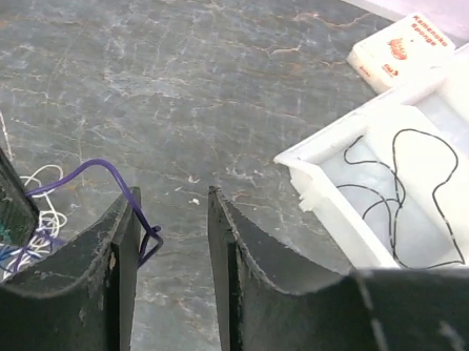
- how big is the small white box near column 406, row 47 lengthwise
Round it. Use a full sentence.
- At full length, the small white box near column 406, row 47 measures close to 12 cm.
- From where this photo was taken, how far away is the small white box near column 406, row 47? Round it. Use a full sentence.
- Seen from the camera, the small white box near column 406, row 47 lies at a depth of 49 cm.
